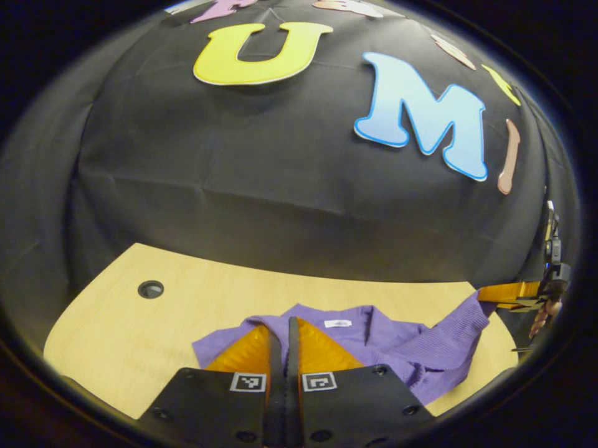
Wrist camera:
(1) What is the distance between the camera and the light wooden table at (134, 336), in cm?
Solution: 18.4 centimeters
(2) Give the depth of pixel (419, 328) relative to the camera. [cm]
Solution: 33.7 centimeters
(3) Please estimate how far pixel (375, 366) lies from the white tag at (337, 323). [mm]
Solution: 322 millimeters
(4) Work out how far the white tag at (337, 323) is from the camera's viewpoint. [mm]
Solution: 345 millimeters
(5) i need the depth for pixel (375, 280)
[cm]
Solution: 51.4 centimeters
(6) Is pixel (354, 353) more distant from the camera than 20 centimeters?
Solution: yes
